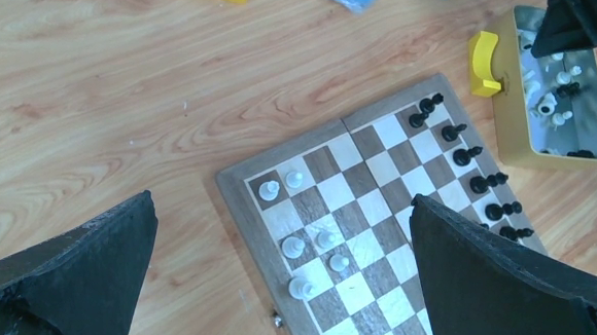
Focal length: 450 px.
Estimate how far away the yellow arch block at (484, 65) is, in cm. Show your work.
True size: about 8.2 cm
Opposite edges: (482, 31), (486, 96)
Apparent size = sqrt((486 - 482)^2 + (96 - 31)^2) = 65 px
Depth = focal length * true size / apparent size = 450 * 8.2 / 65 = 56.8 cm
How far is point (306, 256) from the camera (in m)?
0.415
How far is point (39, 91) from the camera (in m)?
0.422
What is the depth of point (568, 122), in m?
0.554
